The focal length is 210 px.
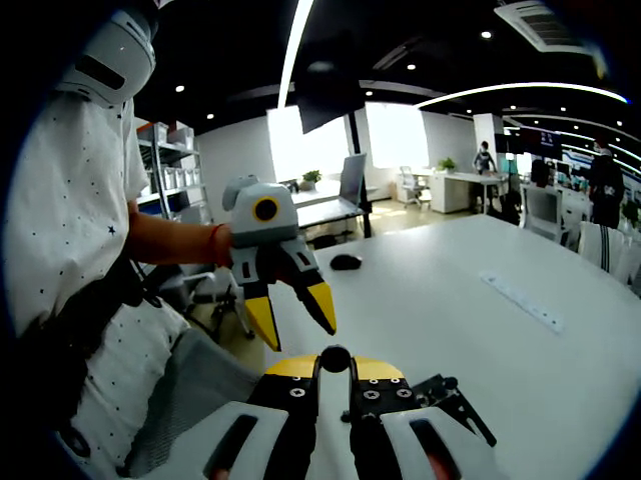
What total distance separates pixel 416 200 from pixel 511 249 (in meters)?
4.005

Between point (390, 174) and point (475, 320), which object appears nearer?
point (475, 320)

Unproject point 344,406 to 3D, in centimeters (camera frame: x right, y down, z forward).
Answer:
(2.2, 22.8, 26.3)

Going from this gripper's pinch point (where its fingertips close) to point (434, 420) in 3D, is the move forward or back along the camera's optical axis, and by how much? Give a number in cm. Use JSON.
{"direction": "back", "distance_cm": 7.9}

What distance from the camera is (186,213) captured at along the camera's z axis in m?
2.308

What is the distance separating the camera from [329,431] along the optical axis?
0.737ft

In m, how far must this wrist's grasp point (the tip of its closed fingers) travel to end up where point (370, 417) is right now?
0.069

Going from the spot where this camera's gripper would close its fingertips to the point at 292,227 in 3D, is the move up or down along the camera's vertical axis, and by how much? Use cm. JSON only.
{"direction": "up", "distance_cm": 9.3}

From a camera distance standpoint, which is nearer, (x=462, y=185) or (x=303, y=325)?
(x=303, y=325)

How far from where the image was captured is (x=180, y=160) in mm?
2375

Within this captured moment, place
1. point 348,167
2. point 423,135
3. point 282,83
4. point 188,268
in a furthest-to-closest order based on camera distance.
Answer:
point 423,135 → point 282,83 → point 188,268 → point 348,167

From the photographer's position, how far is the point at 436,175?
352.4 centimetres

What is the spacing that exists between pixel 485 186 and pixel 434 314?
12.848 feet

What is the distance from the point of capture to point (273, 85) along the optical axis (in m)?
2.703

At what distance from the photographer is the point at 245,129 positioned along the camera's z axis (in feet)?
11.826

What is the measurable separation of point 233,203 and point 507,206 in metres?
4.249

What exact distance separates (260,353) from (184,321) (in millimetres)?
1196

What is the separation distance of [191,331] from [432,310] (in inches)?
18.37

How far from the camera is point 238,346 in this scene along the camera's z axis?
1.352 meters

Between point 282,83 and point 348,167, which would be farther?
point 282,83

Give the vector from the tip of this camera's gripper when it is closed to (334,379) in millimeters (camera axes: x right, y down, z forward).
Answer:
(3, 145, 187)

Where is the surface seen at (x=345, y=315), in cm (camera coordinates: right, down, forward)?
(3.5, 13.4, 46.4)

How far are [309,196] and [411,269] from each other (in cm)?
203.3

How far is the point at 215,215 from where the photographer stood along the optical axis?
404.9 cm

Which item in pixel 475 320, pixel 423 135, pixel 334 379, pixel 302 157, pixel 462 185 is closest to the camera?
pixel 334 379

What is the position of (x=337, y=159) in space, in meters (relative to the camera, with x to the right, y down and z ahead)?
(0.157, -2.054, 4.196)

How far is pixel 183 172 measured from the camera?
1.924 metres
